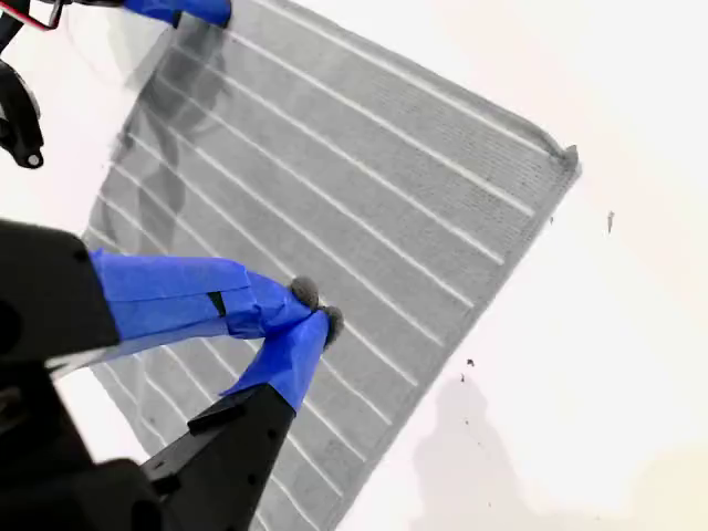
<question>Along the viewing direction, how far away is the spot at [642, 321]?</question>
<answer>The depth is 20.4 centimeters.</answer>
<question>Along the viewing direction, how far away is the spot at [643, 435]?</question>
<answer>The depth is 20.1 centimeters.</answer>
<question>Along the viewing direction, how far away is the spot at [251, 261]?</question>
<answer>The depth is 29.2 centimeters.</answer>
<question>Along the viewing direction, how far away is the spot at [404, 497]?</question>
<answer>The depth is 24.4 centimeters.</answer>
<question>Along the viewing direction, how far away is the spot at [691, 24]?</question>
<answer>The depth is 19.9 centimeters.</answer>
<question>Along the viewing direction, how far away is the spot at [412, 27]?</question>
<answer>The depth is 25.8 centimeters.</answer>
